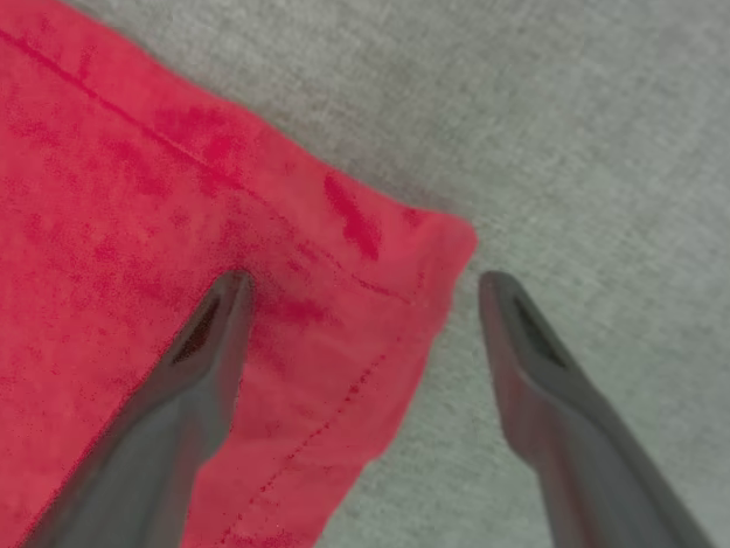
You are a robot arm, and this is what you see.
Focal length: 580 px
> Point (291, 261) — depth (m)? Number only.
0.108
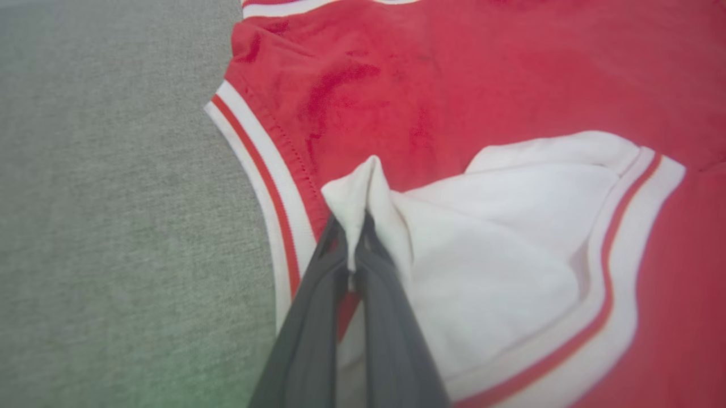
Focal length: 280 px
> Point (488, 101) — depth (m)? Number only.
0.156
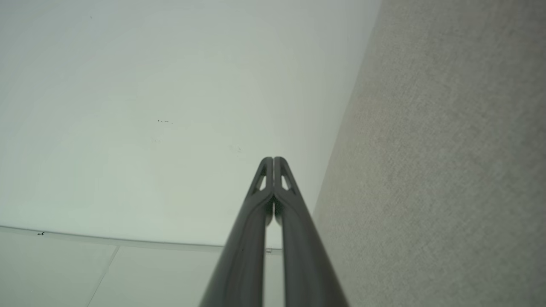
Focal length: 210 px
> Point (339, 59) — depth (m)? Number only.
0.554
